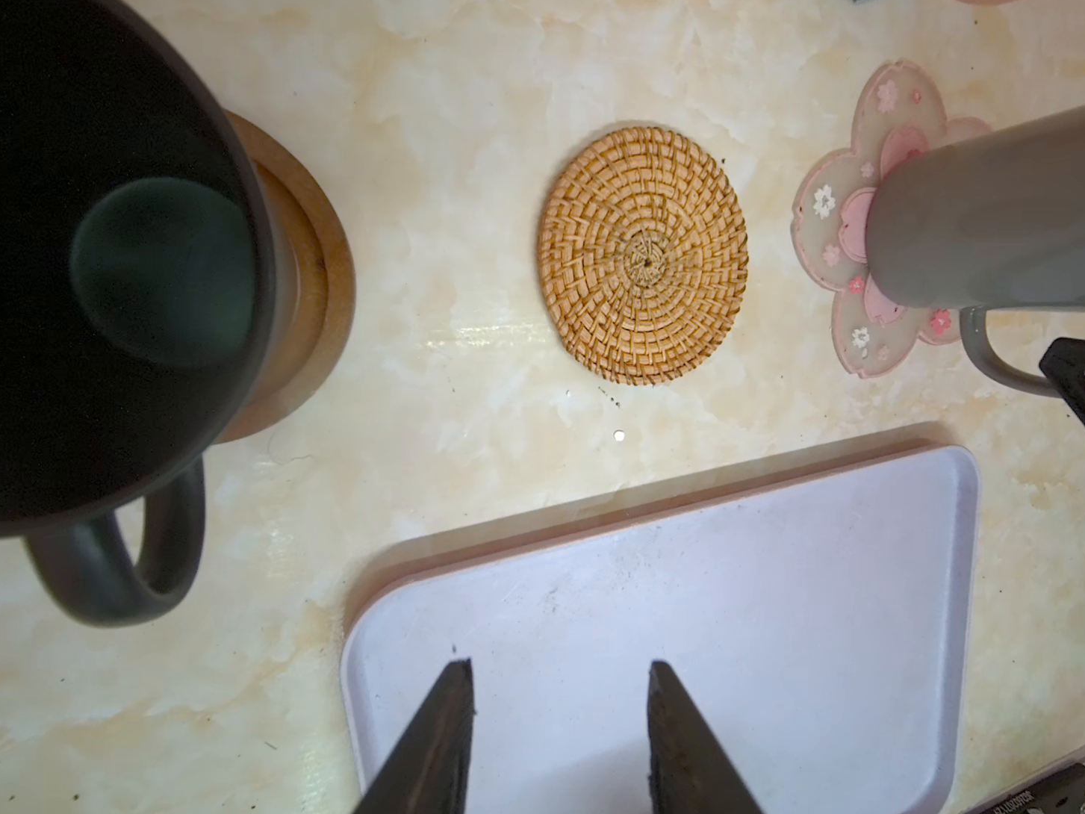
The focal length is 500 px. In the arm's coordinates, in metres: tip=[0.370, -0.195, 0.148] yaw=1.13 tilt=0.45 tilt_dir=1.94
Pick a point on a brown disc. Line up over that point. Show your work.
Brown disc: pixel (641, 225)
Spot straight below the gripper: (455, 475)
Error right in the picture: about 0.085 m
Error up in the picture: about 0.103 m
Picture right, in the arm's axes = (cos(yaw), sin(yaw)) = (cos(1.13), sin(1.13)) = (0.427, 0.904)
Picture up, in the arm's axes = (-sin(yaw), cos(yaw)) = (-0.904, 0.427)
Move = error right * picture right + error up * picture up = 0.085 * (0.427, 0.904) + 0.103 * (-0.904, 0.427) = (-0.057, 0.121) m
Target = tip + move = (0.370, -0.195) + (-0.057, 0.121) = (0.313, -0.074) m
Length of the move = sqrt((-0.057)^2 + 0.121^2) = 0.134 m
Lined up already (within 0.02 m)? 0.134 >= 0.02, so no
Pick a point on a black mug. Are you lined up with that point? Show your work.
Black mug: pixel (63, 281)
Spot straight below the gripper: (455, 475)
Error right in the picture: about -0.121 m
Error up in the picture: about 0.076 m
Picture right, in the arm's axes = (cos(yaw), sin(yaw)) = (cos(1.13), sin(1.13)) = (0.427, 0.904)
Picture up, in the arm's axes = (-sin(yaw), cos(yaw)) = (-0.904, 0.427)
Move = error right * picture right + error up * picture up = -0.121 * (0.427, 0.904) + 0.076 * (-0.904, 0.427) = (-0.120, -0.077) m
Target = tip + move = (0.370, -0.195) + (-0.120, -0.077) = (0.250, -0.272) m
Length of the move = sqrt((-0.120)^2 + (-0.077)^2) = 0.143 m
Lined up (within 0.02 m)? 0.143 >= 0.02, so no
